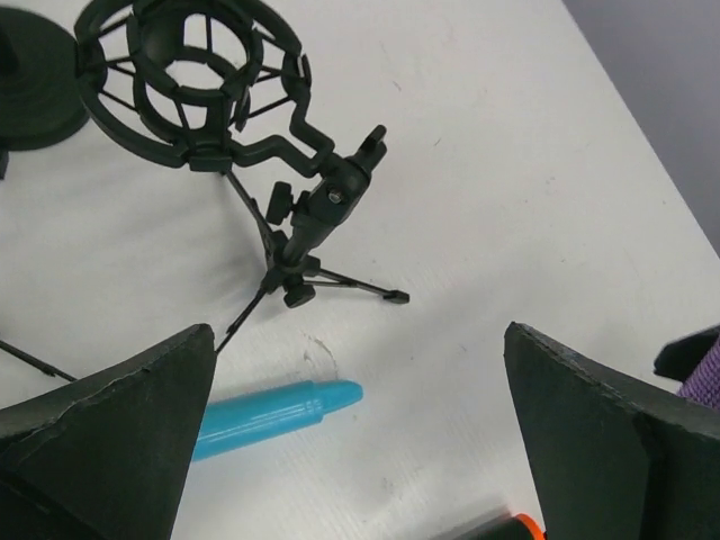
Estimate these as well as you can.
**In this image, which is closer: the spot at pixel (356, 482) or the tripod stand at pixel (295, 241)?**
the tripod stand at pixel (295, 241)

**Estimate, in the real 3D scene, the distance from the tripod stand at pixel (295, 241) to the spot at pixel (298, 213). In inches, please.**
1.5 in

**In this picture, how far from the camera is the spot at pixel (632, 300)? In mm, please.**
513 mm

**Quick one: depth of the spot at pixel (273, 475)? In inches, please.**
13.8 in

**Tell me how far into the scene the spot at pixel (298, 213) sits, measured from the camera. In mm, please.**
238 mm

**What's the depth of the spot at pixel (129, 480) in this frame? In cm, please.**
9.4 cm

